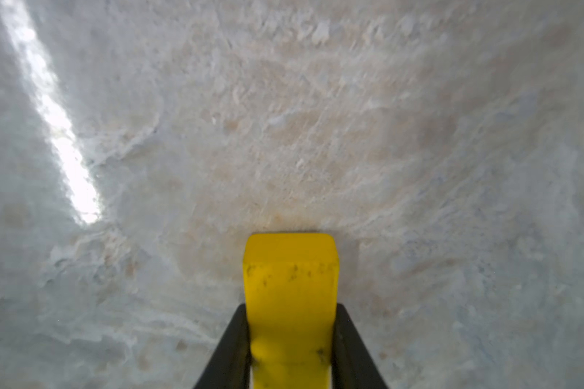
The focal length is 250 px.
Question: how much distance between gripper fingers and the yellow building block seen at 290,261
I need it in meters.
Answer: About 0.033 m.

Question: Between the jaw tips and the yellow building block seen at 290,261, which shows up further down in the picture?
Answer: The jaw tips.

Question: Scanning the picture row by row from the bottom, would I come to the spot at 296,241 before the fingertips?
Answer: No.

